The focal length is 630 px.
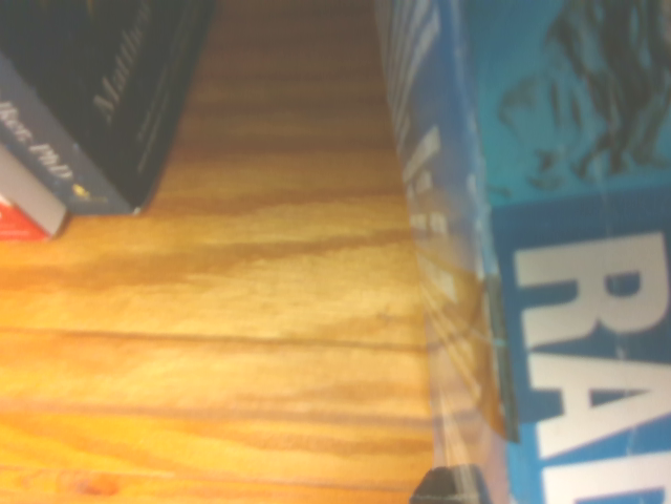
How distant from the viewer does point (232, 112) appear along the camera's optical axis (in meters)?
0.196

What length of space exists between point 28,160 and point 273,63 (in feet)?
0.248

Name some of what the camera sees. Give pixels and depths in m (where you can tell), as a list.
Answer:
- bare shelf board (262, 315): 0.175 m
- blue cover (566, 210)

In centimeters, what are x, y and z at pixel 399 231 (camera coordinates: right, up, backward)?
(1.8, 0.4, -17.9)

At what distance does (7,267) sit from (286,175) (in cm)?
8.5

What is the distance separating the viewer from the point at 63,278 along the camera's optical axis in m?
0.183

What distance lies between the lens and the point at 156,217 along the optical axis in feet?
0.615

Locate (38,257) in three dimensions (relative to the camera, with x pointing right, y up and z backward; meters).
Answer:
(-0.087, -0.004, -0.186)

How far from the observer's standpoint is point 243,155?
19.1 centimetres

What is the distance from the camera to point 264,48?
0.198 meters

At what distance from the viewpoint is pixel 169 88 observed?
0.632 ft

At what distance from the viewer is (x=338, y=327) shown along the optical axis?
0.173 meters

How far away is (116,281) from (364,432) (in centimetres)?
8.1

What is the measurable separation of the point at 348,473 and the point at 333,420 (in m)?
0.013

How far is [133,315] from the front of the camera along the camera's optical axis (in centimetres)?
17.8
